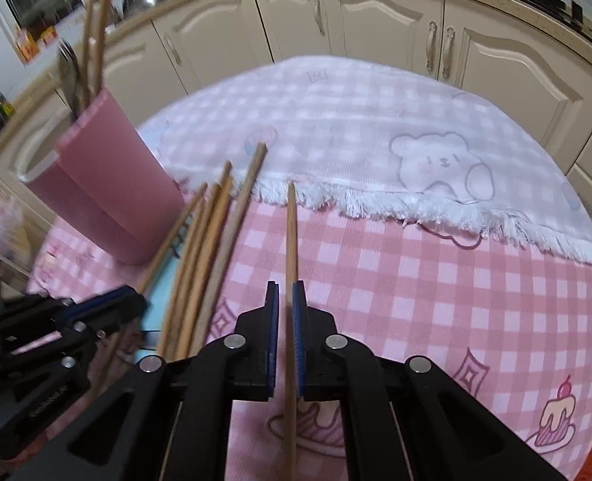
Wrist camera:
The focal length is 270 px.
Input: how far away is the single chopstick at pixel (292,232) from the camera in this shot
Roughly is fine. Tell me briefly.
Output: It's about 17 centimetres away.
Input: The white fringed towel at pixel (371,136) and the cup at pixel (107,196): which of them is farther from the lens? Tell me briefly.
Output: The more distant is the white fringed towel.
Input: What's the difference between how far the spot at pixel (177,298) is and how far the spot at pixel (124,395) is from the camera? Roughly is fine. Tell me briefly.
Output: About 10 centimetres further away.
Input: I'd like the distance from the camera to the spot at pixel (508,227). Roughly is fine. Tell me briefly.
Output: It's 14 centimetres away.
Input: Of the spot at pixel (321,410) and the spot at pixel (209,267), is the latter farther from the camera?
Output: yes
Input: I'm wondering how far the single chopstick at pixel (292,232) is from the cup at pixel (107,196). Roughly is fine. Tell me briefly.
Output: About 12 centimetres apart.
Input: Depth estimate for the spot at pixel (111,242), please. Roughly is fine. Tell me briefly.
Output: Around 15 centimetres.
